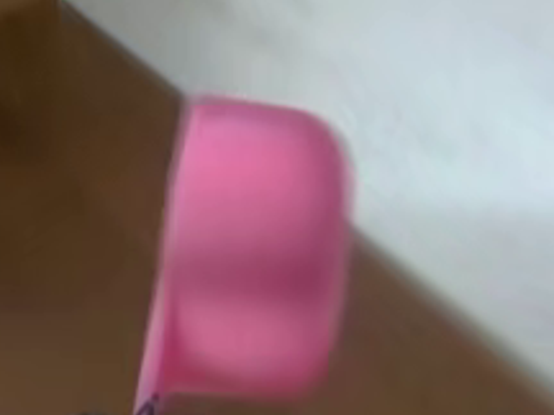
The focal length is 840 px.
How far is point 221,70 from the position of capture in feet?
2.613

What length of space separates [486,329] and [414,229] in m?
0.089

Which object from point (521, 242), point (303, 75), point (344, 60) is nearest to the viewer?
point (521, 242)

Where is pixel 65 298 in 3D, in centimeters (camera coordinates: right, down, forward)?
(-16.2, 6.9, 62.5)

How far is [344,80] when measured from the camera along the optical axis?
2.102ft

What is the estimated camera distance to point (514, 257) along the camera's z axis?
0.567 m

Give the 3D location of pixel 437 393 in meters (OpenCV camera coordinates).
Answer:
(0.099, 0.117, 0.558)

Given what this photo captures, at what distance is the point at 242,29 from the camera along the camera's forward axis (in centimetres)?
73.5

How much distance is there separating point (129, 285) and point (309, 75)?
8.72 inches

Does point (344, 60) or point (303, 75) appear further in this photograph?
point (303, 75)

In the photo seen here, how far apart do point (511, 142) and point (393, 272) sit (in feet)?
0.509

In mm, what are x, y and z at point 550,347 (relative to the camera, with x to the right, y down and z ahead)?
(173, 89, 574)

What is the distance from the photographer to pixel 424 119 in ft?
1.923

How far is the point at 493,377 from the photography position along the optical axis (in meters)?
0.567

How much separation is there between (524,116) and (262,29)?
0.267 meters

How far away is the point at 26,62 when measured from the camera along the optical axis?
35.92 inches

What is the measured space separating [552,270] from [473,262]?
0.225 feet

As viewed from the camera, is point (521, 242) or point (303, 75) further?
point (303, 75)

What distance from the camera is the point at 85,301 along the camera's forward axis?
2.042ft

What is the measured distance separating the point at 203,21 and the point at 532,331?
16.03 inches

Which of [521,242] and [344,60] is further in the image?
[344,60]

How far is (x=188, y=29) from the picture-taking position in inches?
32.26

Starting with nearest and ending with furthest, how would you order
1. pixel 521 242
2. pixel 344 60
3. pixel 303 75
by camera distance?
pixel 521 242, pixel 344 60, pixel 303 75
